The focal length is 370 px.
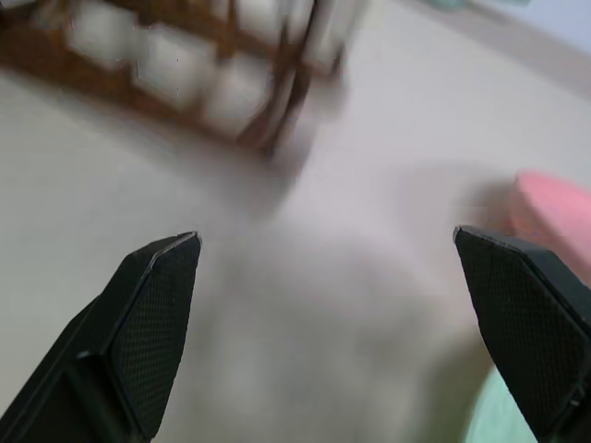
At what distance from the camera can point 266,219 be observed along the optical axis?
0.178m

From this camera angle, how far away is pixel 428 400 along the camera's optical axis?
14.2 cm

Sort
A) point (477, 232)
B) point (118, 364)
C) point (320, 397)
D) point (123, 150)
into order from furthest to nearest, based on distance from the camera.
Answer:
point (123, 150)
point (320, 397)
point (477, 232)
point (118, 364)

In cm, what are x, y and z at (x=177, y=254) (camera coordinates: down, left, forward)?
(0.8, 2.7, 8.6)

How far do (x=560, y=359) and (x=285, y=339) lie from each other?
9.6 centimetres

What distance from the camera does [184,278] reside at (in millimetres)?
89

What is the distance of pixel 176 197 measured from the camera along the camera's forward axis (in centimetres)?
17.2

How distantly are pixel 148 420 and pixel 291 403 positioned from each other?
7.3cm

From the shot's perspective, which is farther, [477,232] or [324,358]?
[324,358]

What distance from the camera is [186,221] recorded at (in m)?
0.164

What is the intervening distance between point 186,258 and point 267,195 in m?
0.099

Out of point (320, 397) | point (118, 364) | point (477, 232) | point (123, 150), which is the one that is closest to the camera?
point (118, 364)

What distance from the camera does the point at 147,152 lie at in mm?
185

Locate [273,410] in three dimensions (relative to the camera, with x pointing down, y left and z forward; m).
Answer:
(0.066, 0.006, 0.126)

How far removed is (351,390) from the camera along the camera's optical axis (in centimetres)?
13.8

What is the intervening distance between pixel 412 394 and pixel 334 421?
0.113ft

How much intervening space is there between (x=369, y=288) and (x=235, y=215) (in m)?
0.071

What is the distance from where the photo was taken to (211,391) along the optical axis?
0.121 m

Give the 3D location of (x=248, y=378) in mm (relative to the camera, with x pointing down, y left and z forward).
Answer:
(56, 15, 129)

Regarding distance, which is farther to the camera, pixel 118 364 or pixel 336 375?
pixel 336 375

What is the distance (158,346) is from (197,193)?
0.113 metres

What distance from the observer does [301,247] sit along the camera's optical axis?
173mm

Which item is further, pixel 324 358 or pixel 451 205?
pixel 451 205
